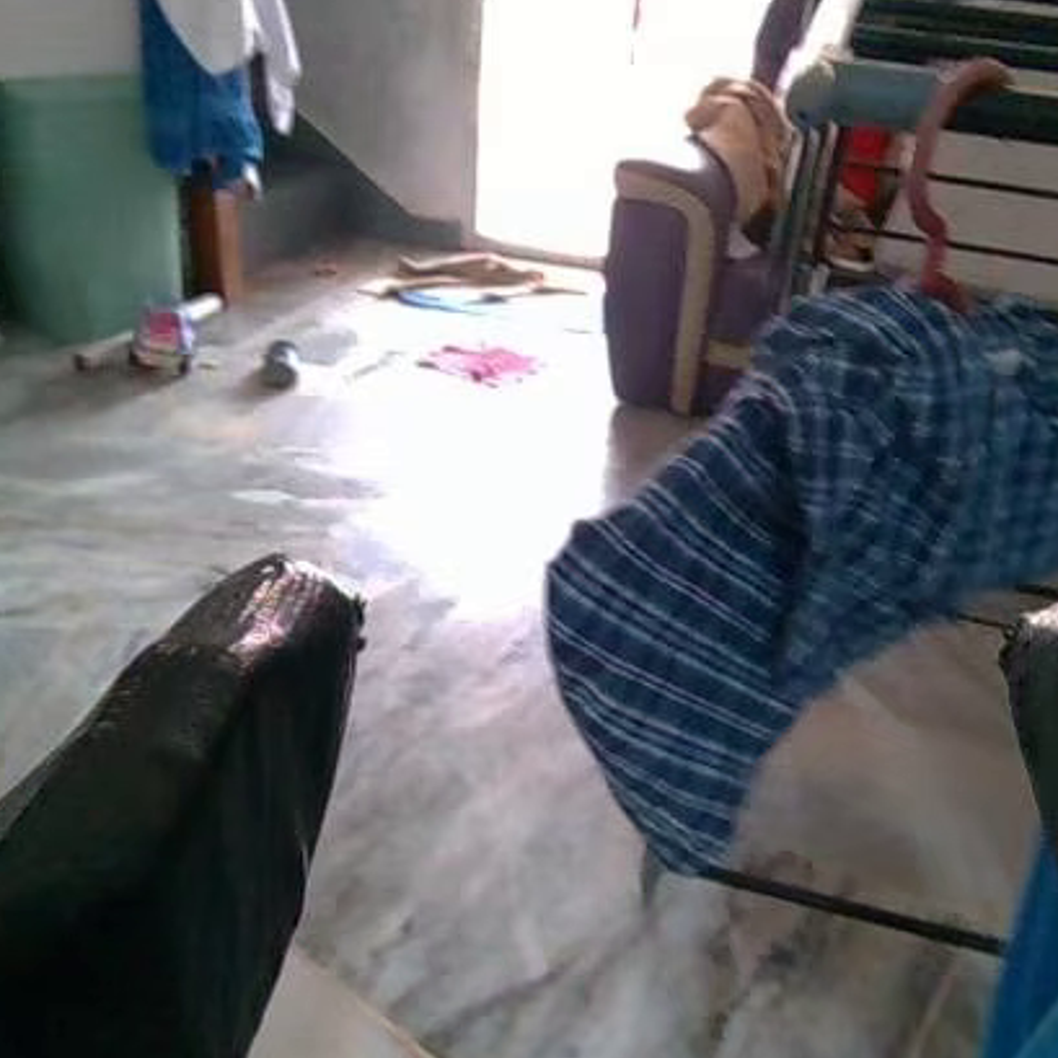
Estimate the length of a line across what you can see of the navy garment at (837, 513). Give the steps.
Physical size ≈ 32.9 cm
Endpoints: (582, 732), (1054, 329)
Size in pixels = √((1054 - 582)² + (732 - 329)²) = 621 px
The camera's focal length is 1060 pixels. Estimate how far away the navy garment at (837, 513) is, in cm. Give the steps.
Depth = focal length × physical size / size in pixels = 1060 × 32.9 / 621 = 56.2 cm
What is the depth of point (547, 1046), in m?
0.944
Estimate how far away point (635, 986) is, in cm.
100.5
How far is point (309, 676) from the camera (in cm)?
8.4
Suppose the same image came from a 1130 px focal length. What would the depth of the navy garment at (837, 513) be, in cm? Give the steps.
Depth = focal length × physical size / size in pixels = 1130 × 32.9 / 621 = 59.9 cm
